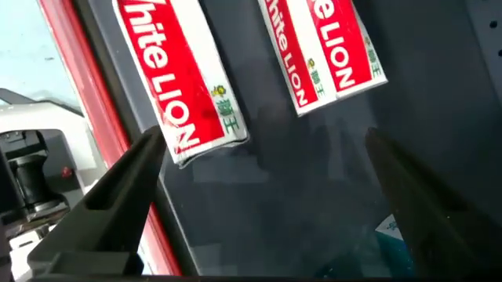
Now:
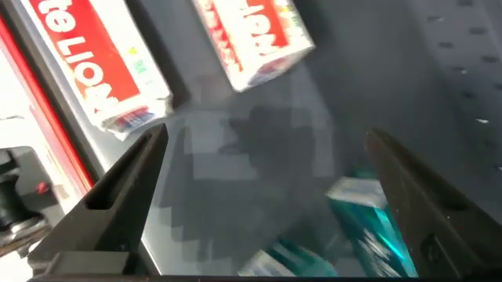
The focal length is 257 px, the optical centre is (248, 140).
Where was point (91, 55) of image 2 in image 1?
[179, 93]
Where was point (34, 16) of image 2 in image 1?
[133, 50]
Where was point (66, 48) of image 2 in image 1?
[158, 85]
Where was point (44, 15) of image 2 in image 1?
[142, 50]
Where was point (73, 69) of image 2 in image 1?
[163, 107]
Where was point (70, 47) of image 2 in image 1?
[161, 84]
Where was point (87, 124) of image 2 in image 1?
hidden
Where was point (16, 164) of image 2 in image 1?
[44, 146]
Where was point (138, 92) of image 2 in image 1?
[221, 135]
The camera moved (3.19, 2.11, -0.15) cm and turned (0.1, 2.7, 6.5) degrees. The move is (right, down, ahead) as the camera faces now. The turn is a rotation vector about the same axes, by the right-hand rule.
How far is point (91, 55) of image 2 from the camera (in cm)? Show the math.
Same point in image 1: (179, 93)
Lens distortion: small
Without the rotation = (179, 93) rotated by (-0.1, -2.7, -6.5) degrees = (161, 102)
Disparity in x = 161 − 91 = 70 px
Pixels from centre = 161 − 248 = -87 px
Depth = (focal length × move right − pixels from centre × move ahead) ÷ disparity = (257 × 3.19 − (-87) × (-0.15)) ÷ 70 = (819.83 − 13.05) ÷ 70 = 806.78 ÷ 70 = 11.5 cm
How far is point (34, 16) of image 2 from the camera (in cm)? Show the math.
Same point in image 1: (133, 50)
Lens distortion: small
Without the rotation = (133, 50) rotated by (-0.1, -2.7, -6.5) degrees = (108, 63)
Disparity in x = 108 − 34 = 74 px
Pixels from centre = 108 − 248 = -140 px
Depth = (focal length × move right − pixels from centre × move ahead) ÷ disparity = (257 × 3.19 − (-140) × (-0.15)) ÷ 74 = (819.83 − 21) ÷ 74 = 798.83 ÷ 74 = 10.8 cm
